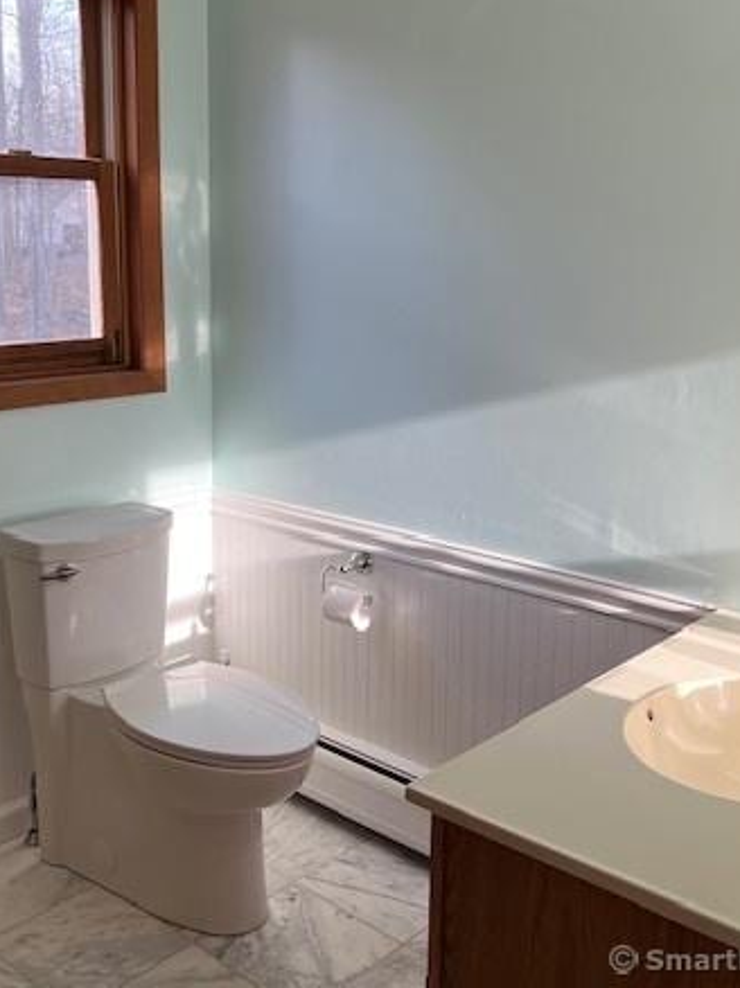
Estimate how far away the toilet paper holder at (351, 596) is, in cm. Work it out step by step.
Edge pixels: (357, 551), (358, 632)
Actual size ~ 19.7 cm
Apparent size = sqrt((358 - 357)**2 + (632 - 551)**2) = 81 px
Focal length ~ 1060 px
Distance from the camera = focal length * actual size / apparent size = 1060 * 19.7 / 81 = 257.8 cm
